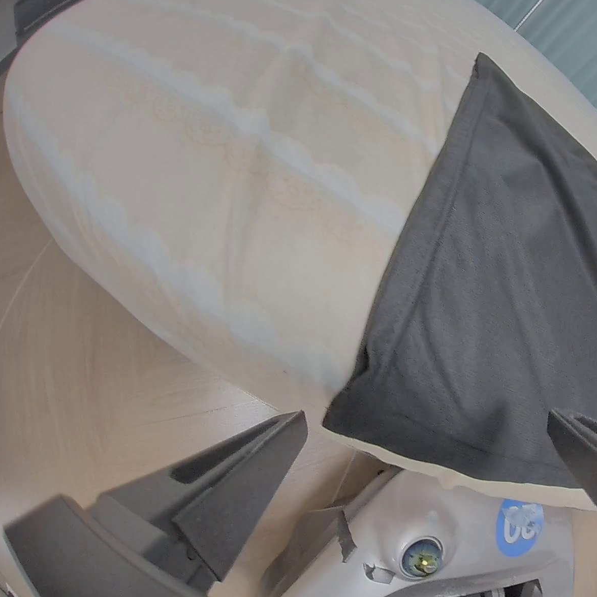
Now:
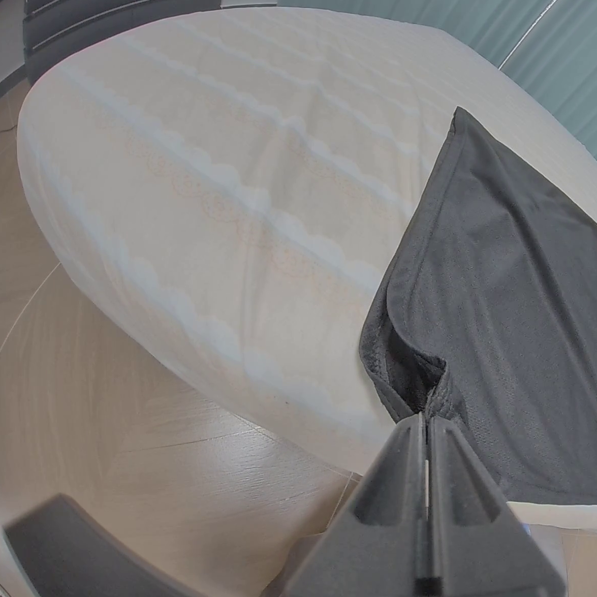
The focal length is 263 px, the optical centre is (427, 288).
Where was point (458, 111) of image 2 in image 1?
[480, 56]
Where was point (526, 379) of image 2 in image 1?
[565, 346]
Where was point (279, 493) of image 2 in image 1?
hidden
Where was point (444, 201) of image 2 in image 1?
[472, 141]
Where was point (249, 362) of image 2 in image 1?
[235, 318]
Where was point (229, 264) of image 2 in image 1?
[213, 195]
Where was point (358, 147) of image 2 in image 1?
[374, 77]
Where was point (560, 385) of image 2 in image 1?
[596, 354]
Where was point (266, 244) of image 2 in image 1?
[261, 171]
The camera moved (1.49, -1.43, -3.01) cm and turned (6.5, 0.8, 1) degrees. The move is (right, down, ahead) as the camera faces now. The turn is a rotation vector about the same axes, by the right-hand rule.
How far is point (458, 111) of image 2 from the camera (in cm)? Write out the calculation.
Same point in image 1: (480, 56)
Lens distortion: too large to triangulate
Estimated depth ≈ 34.2 cm
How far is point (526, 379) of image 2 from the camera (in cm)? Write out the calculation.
Same point in image 1: (565, 346)
Lens distortion: too large to triangulate
Estimated depth ≈ 18.6 cm
